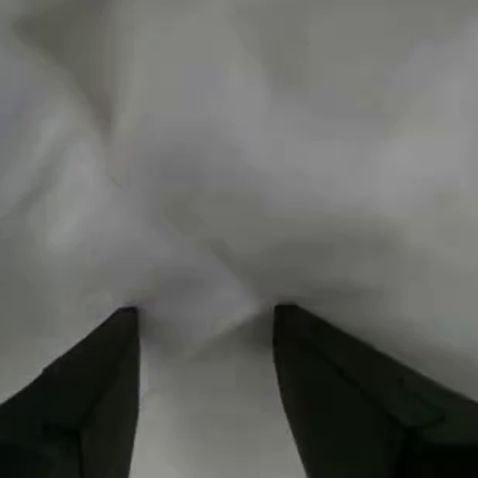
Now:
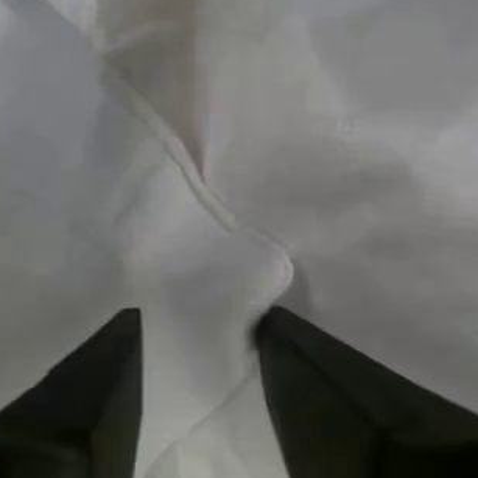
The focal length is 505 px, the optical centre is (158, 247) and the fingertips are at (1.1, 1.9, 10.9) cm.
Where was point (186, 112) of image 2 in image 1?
[95, 78]
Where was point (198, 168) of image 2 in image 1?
[106, 135]
